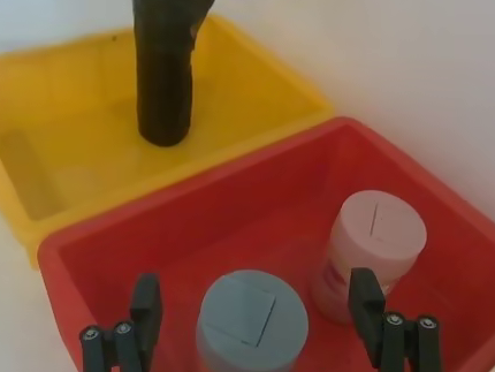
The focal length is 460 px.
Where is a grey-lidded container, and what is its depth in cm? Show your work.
Position in the image: (252, 320)
Endpoints: (197, 328), (307, 320)
Size in pixels = sqrt((307 - 197)**2 + (328 - 320)**2) = 110 px
Physical size ~ 5.0 cm
Depth = focal length * physical size / size in pixels = 460 * 5.0 / 110 = 20.9 cm
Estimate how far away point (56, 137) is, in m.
0.402
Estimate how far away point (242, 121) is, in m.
0.427
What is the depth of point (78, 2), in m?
0.569
